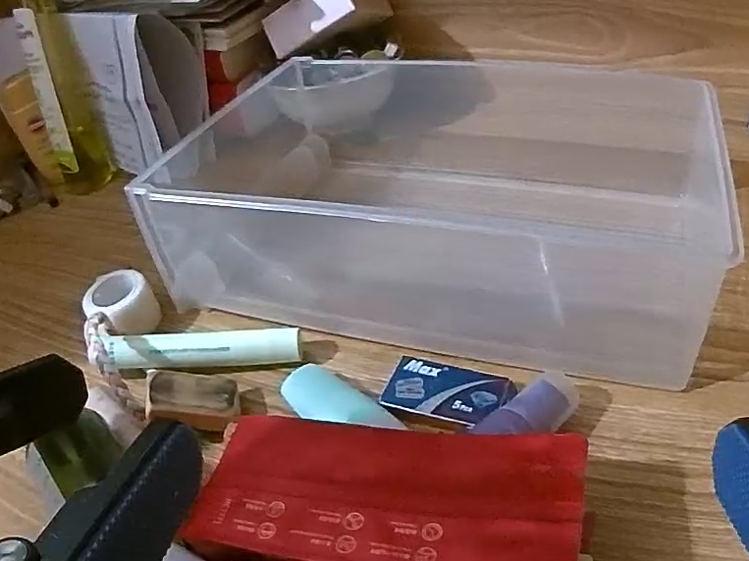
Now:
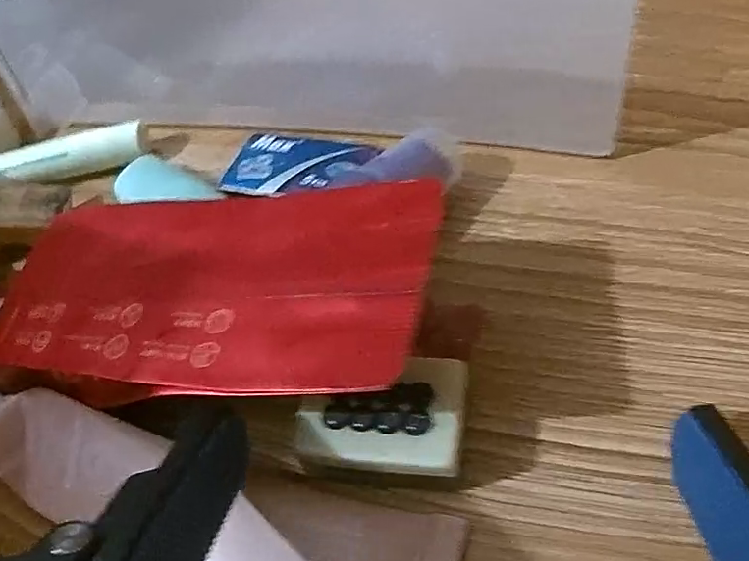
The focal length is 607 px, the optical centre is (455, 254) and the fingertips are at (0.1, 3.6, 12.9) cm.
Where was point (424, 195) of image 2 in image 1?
[574, 447]
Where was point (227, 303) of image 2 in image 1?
[435, 518]
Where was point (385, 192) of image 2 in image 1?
[544, 442]
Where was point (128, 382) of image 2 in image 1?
out of view
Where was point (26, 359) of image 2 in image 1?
[251, 544]
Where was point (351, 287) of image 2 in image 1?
[530, 513]
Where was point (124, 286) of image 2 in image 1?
[337, 494]
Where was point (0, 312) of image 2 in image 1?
[209, 497]
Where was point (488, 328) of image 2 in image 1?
[598, 526]
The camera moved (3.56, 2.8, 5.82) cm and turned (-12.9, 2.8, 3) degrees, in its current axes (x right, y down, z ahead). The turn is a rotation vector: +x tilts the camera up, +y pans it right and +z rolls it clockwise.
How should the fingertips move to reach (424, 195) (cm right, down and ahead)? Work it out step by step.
Match in image 1: (574, 447)
Lens distortion: too large to triangulate
Depth by eye ≈ 12.6 cm
Right of the camera = (x − centre x) × depth ÷ focal length = (424 − 455) × 12.6 ÷ 607 = -0.6 cm
Down from the camera = (y − centre y) × depth ÷ focal length = (195 − 254) × 12.6 ÷ 607 = -1.2 cm
Offset = (right, down, depth) − fingertips = (-0.6, -1.2, 12.6) − (0.1, 3.6, 12.9) = (-0.7, -4.8, -0.3) cm
Between the fingers? no
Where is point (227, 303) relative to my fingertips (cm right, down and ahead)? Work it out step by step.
Match in image 1: (435, 518)
Lens distortion: noticeable, but triangulation still works here
Without the rotation = (435, 518) rotated by (12.9, -2.8, -3) degrees = (417, 369)
Parallax in x = 417 − 227 = 190 px
Pixels from centre = 417 − 455 = -38 px
Depth = (focal length × move right − pixels from centre × move ahead) ÷ parallax = (607 × 3.56 − (-38) × 5.82) ÷ 190 = (2160.92 − (-221.16)) ÷ 190 = 2382.08 ÷ 190 = 12.5 cm
Right of the camera ≈ -5.0 cm
Down from the camera ≈ 1.1 cm
Offset = (right, down, depth) − fingertips = (-5.0, 1.1, 12.5) − (0.1, 3.6, 12.9) = (-5.1, -2.5, -0.4) cm
Between the fingers? no
